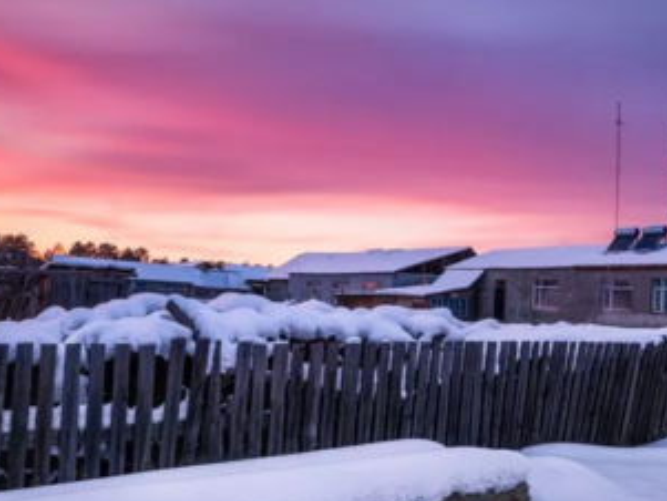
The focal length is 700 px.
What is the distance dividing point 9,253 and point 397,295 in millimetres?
20397

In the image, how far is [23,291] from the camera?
13598 mm

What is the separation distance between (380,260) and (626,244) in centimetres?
1817

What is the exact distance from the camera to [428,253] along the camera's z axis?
46.8 meters

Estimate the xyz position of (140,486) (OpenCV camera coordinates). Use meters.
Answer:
(-0.96, 1.18, 3.56)

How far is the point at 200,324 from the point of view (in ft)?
17.7

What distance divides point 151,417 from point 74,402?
501 mm

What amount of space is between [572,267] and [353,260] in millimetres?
19452

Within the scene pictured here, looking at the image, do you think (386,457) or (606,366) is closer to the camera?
(386,457)

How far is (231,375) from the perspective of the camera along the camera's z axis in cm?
501

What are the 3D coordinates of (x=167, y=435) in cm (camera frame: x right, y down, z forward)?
(-107, 121, 462)

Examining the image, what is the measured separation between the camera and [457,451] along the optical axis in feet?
14.2

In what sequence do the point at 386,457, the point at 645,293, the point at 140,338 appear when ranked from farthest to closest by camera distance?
the point at 645,293, the point at 140,338, the point at 386,457

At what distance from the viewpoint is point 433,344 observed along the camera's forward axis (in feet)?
19.1

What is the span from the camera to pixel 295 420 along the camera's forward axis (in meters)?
5.17

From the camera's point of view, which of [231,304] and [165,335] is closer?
[165,335]

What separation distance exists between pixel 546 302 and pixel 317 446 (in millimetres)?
32307

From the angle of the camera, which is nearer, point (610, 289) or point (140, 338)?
point (140, 338)

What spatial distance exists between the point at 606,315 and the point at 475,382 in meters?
29.4

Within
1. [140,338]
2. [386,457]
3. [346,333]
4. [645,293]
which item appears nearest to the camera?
[386,457]

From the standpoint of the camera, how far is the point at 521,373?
20.5 ft

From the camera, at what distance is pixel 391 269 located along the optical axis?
4623 cm

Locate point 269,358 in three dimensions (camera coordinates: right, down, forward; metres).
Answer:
(-0.47, 0.80, 5.20)
